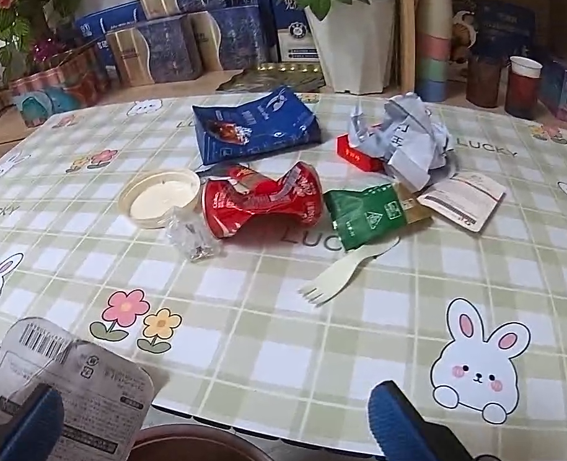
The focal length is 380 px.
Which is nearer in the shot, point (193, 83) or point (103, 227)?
point (103, 227)

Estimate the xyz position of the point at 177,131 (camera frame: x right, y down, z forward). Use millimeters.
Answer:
(-154, -153, 548)

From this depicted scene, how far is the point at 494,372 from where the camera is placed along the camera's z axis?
225 mm

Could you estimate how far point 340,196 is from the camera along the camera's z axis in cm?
33.2

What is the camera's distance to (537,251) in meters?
0.311

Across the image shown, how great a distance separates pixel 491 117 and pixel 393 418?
0.602 metres

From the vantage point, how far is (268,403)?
8.72 inches

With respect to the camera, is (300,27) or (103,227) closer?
(103,227)

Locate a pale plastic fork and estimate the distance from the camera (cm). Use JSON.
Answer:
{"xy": [341, 278], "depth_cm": 29.5}

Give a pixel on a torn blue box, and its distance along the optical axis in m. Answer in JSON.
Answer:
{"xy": [254, 123], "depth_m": 0.503}

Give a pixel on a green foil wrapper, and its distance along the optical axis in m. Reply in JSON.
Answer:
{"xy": [366, 216], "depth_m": 0.319}

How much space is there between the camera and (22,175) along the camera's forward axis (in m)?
0.517

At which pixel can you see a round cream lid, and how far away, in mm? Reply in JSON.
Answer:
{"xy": [162, 197], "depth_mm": 399}

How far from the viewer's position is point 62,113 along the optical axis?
2.425 feet

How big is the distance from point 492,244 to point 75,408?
1.185 ft

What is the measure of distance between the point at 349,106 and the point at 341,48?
0.138 meters

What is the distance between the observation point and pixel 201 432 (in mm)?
352

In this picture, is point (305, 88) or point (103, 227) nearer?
point (103, 227)

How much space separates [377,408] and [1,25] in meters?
1.317

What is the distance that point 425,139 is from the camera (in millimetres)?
350

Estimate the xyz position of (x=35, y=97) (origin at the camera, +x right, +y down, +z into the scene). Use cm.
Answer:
(-59.3, -35.7, 76.3)
